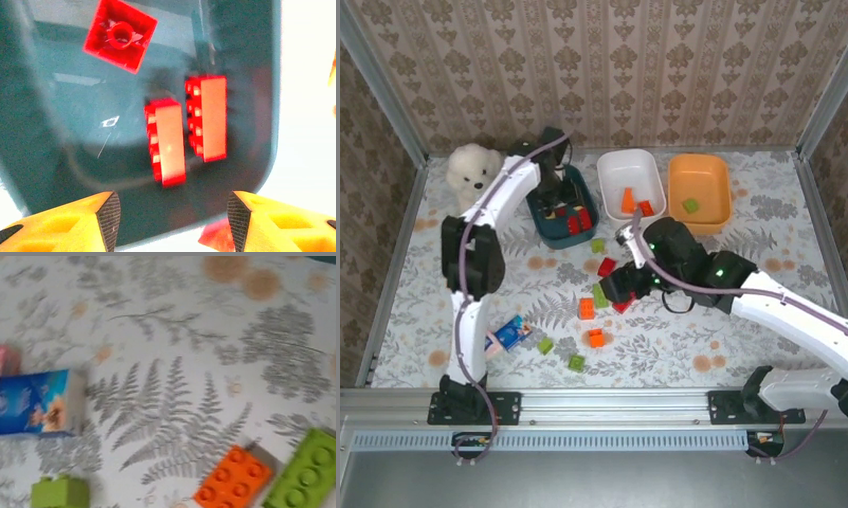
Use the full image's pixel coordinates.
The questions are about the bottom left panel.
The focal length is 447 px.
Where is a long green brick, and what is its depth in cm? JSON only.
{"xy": [309, 471], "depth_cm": 29.0}
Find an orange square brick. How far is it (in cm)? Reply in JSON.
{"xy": [235, 485], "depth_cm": 28.9}
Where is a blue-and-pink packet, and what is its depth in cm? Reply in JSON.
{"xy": [18, 402], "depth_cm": 36.7}
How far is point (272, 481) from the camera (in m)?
0.304
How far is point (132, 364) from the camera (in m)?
0.375
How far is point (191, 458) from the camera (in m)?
0.330
